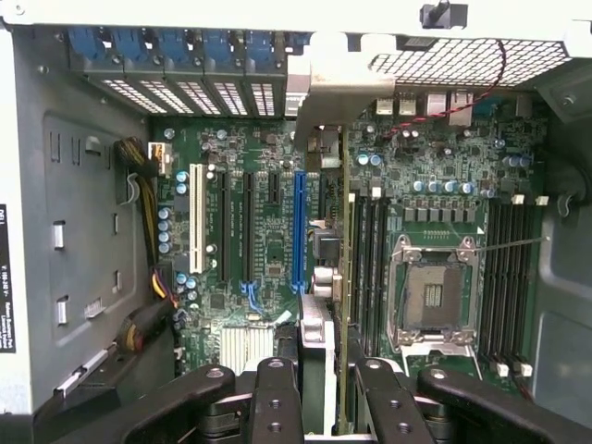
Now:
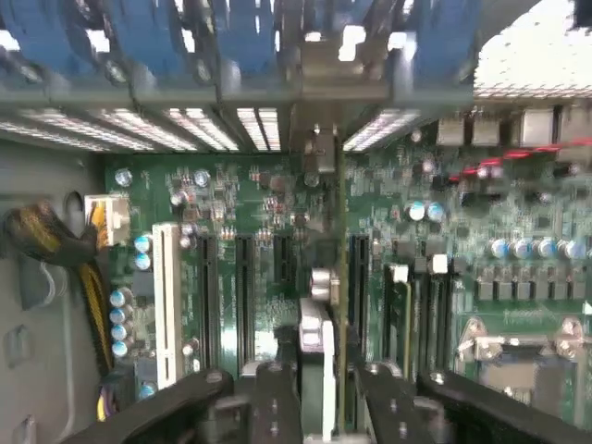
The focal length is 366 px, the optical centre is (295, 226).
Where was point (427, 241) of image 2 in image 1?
[371, 180]
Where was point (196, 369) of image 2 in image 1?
[214, 264]
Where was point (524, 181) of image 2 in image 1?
[436, 142]
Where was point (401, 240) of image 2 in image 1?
[354, 179]
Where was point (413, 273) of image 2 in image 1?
[358, 197]
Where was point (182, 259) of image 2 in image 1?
[207, 189]
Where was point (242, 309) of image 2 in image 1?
[247, 223]
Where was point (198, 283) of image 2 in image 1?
[217, 204]
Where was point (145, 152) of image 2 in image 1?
[184, 115]
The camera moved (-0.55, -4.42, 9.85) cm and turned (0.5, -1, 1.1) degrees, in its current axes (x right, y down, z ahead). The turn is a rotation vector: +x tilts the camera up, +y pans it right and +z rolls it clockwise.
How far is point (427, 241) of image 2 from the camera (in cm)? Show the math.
Match in image 1: (371, 180)
Lens distortion: small
Without the rotation = (371, 180) rotated by (-0.5, 1, -1.1) degrees = (377, 182)
Shift in y = 182 − 241 = -59 px
Pixels from centre = 182 − 226 = -44 px
Depth = (focal length × move down − pixels from centre × move ahead) / shift = (366 × (-4.42) − (-44) × 9.85) / (-59) = (-1617.72 − (-433.4)) / (-59) = -1184.32 / (-59) = 20.1 cm
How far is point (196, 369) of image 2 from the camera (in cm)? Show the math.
Match in image 1: (214, 264)
Lens distortion: small
Without the rotation = (214, 264) rotated by (-0.5, 1, -1.1) degrees = (221, 269)
Shift in y = 269 − 369 = -100 px
Pixels from centre = 269 − 226 = 43 px
Depth = (focal length × move down − pixels from centre × move ahead) / shift = (366 × (-4.42) − 43 × 9.85) / (-100) = (-1617.72 − 423.55) / (-100) = -2041.27 / (-100) = 20.4 cm
